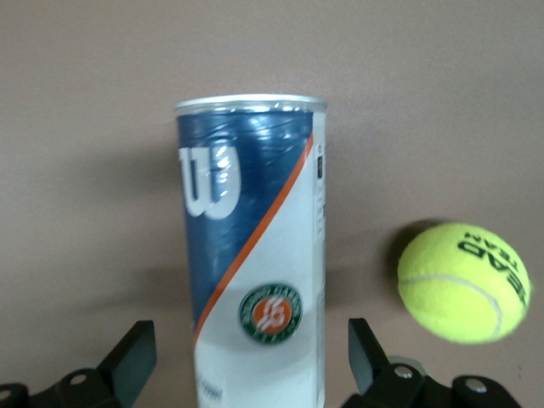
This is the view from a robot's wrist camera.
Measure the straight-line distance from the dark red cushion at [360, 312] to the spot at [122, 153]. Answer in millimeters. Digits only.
Dark red cushion not visible
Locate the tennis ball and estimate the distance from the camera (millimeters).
[462, 282], 163 mm
